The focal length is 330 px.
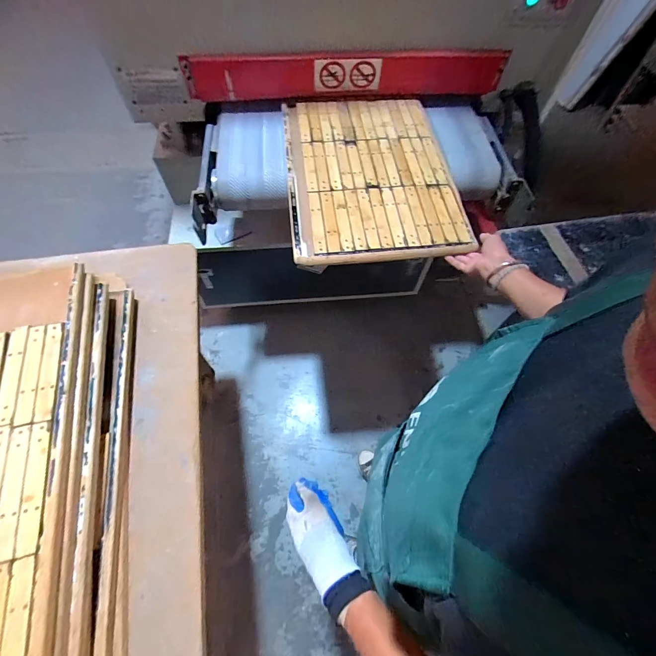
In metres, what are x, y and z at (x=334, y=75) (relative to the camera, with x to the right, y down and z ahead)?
(0.017, -0.693, 0.905)

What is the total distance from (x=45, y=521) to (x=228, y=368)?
1068 millimetres

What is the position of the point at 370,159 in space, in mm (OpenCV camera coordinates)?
(111, -434, 850)

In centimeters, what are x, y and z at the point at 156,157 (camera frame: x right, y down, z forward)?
(-60.5, -60.1, 116.4)

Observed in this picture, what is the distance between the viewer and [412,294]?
165.2cm

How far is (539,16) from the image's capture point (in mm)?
838

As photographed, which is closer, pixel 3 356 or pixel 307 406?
pixel 3 356

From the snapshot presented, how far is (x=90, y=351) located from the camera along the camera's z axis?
2.069ft

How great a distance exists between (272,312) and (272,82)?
0.965 meters

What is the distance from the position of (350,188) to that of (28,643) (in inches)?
36.68

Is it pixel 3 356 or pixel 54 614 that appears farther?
pixel 3 356

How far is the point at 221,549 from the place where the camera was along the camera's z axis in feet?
3.870

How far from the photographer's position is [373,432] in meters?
1.416

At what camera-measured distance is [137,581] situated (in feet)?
1.787

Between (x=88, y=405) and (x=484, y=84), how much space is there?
129.6 centimetres

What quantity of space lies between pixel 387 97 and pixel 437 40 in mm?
186

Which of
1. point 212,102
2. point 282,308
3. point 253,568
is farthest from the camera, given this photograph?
point 282,308

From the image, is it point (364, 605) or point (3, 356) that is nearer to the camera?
point (364, 605)

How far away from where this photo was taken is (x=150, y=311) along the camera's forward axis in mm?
793

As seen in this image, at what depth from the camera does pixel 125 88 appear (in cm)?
96.9

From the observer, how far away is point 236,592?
1.141m

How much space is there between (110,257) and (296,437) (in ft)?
3.200

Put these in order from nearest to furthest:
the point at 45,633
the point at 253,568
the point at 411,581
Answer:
1. the point at 411,581
2. the point at 45,633
3. the point at 253,568
